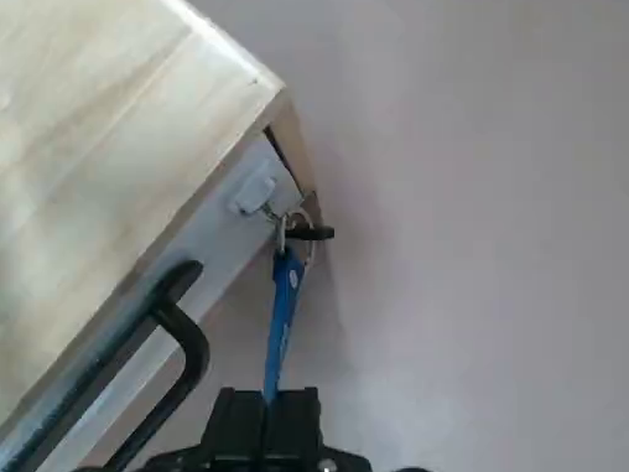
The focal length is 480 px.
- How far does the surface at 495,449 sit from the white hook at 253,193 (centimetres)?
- about 27.1 cm
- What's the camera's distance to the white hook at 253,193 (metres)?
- about 0.186 m
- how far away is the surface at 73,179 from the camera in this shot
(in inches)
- about 5.6 in
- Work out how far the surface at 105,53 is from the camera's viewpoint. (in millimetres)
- about 144 mm
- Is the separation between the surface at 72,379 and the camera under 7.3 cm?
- no
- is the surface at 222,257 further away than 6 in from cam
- yes
